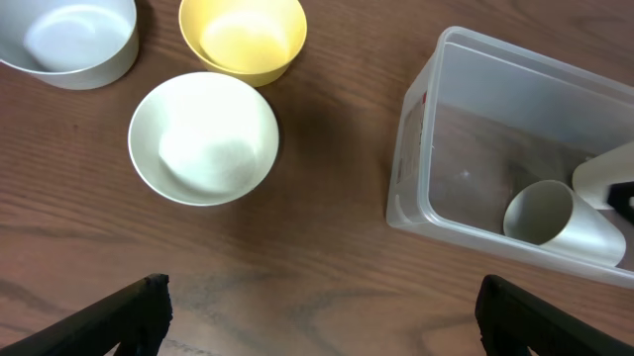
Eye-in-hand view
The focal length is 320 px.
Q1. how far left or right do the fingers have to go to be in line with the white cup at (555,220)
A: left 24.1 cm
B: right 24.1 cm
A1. B: right 24.1 cm

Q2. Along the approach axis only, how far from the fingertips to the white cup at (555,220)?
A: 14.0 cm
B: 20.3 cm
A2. B: 20.3 cm

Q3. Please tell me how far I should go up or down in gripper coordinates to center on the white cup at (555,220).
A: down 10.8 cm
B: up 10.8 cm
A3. A: down 10.8 cm

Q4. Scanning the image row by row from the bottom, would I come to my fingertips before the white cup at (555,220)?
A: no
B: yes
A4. B: yes

